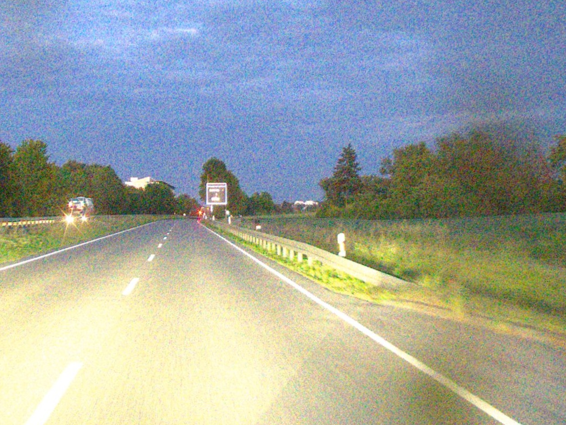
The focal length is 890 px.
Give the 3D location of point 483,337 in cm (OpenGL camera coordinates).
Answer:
(247, -147, -1122)

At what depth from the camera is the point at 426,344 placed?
10726 millimetres

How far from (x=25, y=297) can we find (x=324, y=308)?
5172 mm

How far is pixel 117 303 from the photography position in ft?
47.9

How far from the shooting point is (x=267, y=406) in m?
7.01

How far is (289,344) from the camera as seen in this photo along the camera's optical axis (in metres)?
10.5

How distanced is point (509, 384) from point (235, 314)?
18.7 feet

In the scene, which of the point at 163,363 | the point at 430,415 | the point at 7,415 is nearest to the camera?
the point at 7,415

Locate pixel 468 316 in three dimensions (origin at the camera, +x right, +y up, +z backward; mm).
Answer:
(2649, -1413, -13006)

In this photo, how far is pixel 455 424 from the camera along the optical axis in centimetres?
662

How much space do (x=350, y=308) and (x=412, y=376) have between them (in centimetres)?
595

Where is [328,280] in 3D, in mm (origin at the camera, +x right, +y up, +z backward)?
(1038, -1496, -20448)

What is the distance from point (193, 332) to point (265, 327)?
113 cm

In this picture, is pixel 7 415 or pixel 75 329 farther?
pixel 75 329

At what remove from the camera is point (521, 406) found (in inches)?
288

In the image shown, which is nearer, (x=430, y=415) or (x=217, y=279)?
(x=430, y=415)

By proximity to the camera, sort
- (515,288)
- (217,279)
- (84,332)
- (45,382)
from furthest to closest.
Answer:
(217,279), (515,288), (84,332), (45,382)

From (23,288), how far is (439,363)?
10011 mm

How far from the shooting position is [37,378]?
26.0ft

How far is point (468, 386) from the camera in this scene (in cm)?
819

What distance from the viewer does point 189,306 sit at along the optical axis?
46.8 feet

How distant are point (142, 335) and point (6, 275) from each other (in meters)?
10.3
